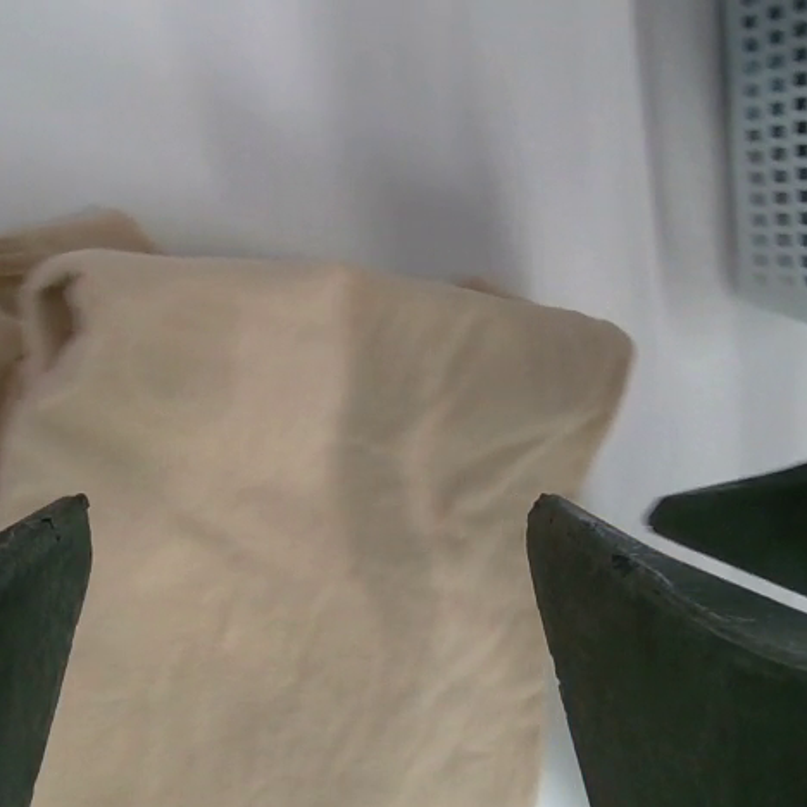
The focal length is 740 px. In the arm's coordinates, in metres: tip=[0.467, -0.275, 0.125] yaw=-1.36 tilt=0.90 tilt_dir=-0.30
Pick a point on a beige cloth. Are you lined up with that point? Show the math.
Beige cloth: pixel (338, 699)
Spot straight below the gripper: (133, 437)
Offset right in the picture ~ 0.069 m
Offset up in the picture ~ -0.104 m
Picture right, in the arm's axes = (cos(yaw), sin(yaw)) = (cos(-1.36), sin(-1.36)) = (0.209, -0.978)
Picture up, in the arm's axes = (-sin(yaw), cos(yaw)) = (0.978, 0.209)
Move = offset right * picture right + offset up * picture up = 0.069 * (0.209, -0.978) + (-0.104) * (0.978, 0.209) = (-0.087, -0.089) m
Target = tip + move = (0.467, -0.275) + (-0.087, -0.089) = (0.380, -0.364) m
Distance to move = sqrt((-0.087)**2 + (-0.089)**2) = 0.124 m
Lined up (within 0.02 m)? 0.124 >= 0.02, so no
